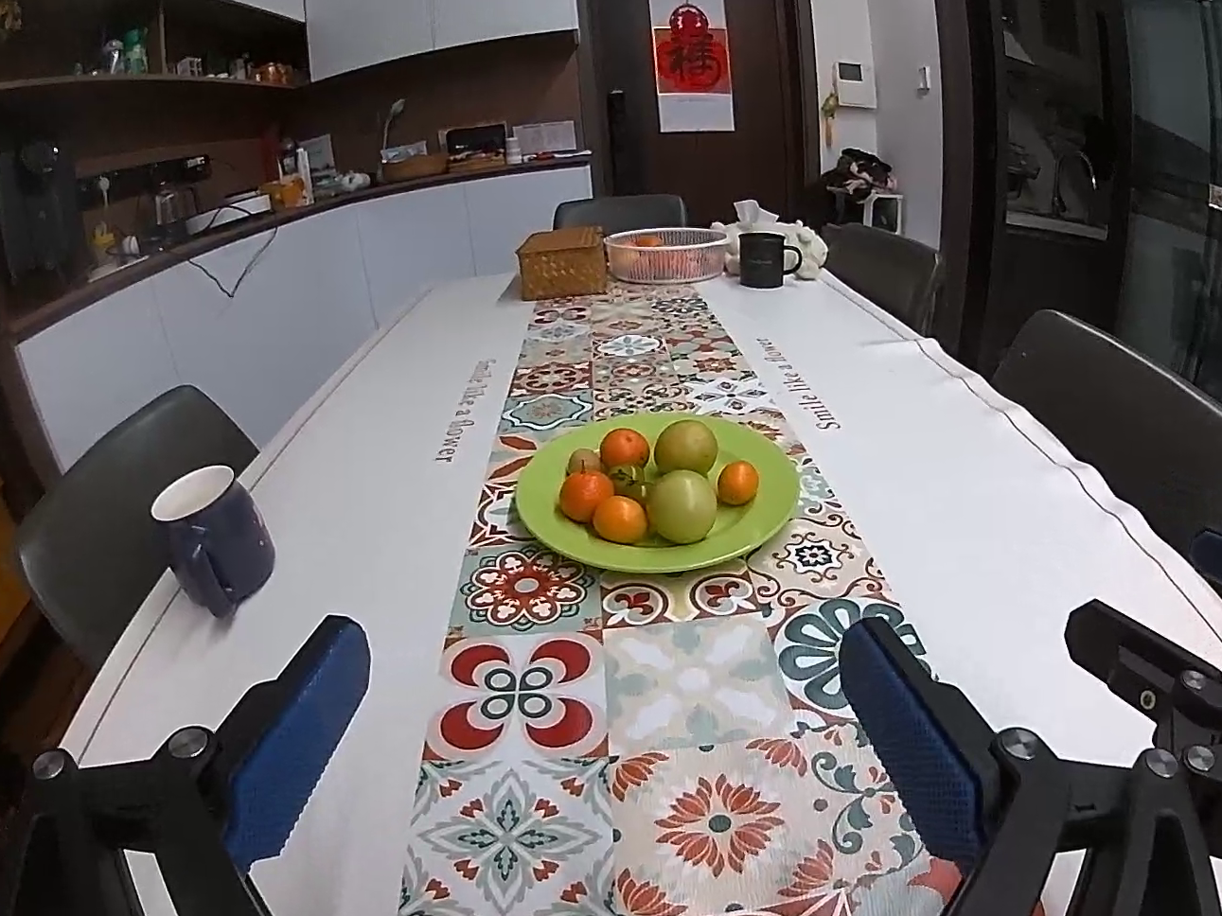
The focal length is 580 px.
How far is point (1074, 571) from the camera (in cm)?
32.8
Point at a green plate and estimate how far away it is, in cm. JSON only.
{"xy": [739, 530], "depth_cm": 40.0}
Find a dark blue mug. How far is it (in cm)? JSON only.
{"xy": [219, 538], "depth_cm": 35.6}
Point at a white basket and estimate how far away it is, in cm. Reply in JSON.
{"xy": [686, 256], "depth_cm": 104.5}
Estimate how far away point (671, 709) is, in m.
0.292
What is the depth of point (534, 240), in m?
1.121
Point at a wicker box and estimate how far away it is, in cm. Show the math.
Position in the image: (565, 260)
Edge pixels: (520, 266), (605, 258)
Size in the image = √((605 - 520)² + (266 - 258)²) = 85 px
True size ≈ 15.6 cm
Distance from the camera = focal length · true size / size in the image = 580 · 15.6 / 85 = 106.4 cm
